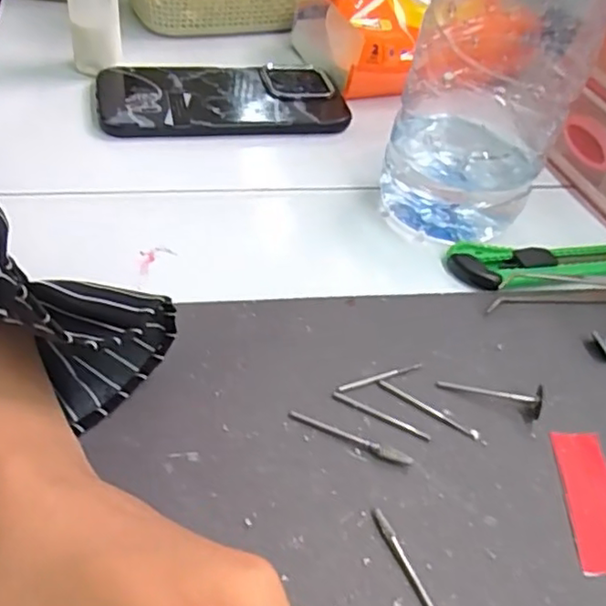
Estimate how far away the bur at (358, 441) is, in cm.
25.4
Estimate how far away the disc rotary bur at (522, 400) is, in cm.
27.4
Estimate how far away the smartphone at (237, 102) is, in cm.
44.6
